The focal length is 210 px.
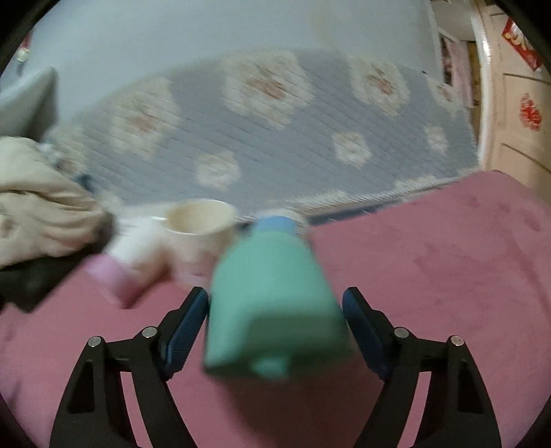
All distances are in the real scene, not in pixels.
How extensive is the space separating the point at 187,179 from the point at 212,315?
37.5cm

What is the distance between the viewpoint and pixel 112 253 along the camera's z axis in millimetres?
205

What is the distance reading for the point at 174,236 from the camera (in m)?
0.198

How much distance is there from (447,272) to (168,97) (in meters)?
0.605

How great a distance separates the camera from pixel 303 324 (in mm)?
85

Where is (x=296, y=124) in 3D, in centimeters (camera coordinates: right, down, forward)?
(4.4, -22.6, 40.5)

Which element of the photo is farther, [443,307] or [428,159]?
[428,159]

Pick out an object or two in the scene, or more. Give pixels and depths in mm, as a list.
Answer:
- green cup (272, 303): 91 mm

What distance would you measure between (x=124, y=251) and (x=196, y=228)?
9.8 centimetres

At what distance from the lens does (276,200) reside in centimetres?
42.8

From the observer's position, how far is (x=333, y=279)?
0.810ft

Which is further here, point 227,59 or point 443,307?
point 227,59

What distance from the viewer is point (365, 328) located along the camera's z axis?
0.080 metres

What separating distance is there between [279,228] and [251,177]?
0.203 meters

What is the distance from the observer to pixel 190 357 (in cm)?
17.0

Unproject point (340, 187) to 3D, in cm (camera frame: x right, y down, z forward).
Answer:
(13.7, -9.5, 42.8)

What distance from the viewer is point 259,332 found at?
3.24 inches
